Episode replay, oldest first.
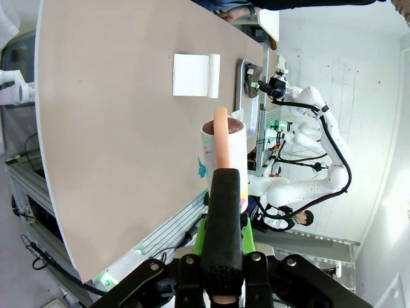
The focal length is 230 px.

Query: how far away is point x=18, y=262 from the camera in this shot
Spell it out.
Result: eighty-four centimetres
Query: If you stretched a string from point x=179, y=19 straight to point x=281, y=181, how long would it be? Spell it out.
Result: ninety-seven centimetres
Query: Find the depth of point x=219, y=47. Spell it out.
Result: seventy-three centimetres
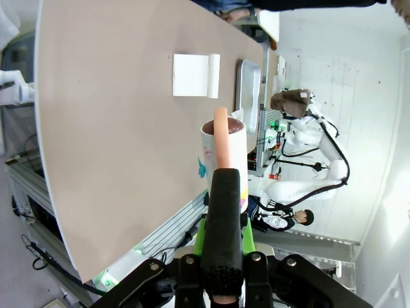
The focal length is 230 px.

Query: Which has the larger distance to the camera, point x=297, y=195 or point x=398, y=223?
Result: point x=398, y=223
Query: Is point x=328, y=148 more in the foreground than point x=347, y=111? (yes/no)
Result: yes
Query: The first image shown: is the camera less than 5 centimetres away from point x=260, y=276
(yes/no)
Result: no
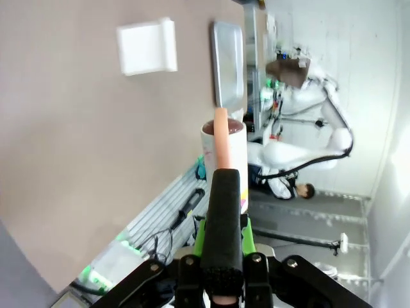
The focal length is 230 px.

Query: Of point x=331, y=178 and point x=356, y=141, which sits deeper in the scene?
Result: point x=331, y=178
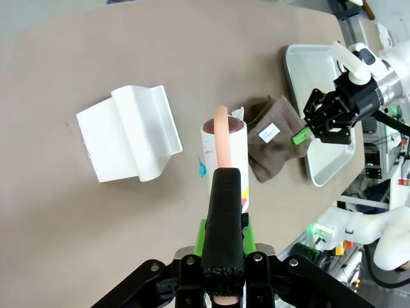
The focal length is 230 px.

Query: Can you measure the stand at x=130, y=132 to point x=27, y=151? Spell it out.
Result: seventeen centimetres
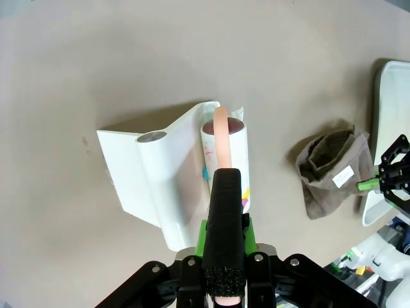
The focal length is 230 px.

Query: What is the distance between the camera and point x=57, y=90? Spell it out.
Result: twenty centimetres
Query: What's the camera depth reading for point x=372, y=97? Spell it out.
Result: thirty-three centimetres
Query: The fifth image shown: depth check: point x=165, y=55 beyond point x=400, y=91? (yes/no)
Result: no
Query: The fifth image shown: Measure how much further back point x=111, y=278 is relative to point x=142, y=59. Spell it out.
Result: eight centimetres
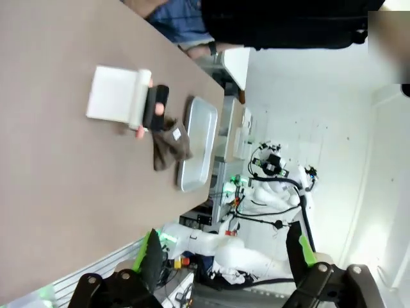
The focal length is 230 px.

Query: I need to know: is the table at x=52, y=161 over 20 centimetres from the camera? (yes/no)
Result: yes
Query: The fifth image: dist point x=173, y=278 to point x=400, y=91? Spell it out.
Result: fifty-four centimetres
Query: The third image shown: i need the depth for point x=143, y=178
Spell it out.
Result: fifty-six centimetres
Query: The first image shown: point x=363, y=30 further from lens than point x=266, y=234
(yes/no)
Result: no
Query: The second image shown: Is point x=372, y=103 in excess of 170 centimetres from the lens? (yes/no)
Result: yes
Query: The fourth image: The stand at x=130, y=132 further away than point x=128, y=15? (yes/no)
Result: no
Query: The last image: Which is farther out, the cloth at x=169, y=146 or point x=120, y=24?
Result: the cloth at x=169, y=146
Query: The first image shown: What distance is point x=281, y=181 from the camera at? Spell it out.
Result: one hundred twenty centimetres
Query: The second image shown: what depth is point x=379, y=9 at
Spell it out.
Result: two hundred thirty-five centimetres
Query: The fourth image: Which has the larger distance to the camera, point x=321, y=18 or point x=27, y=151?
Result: point x=321, y=18
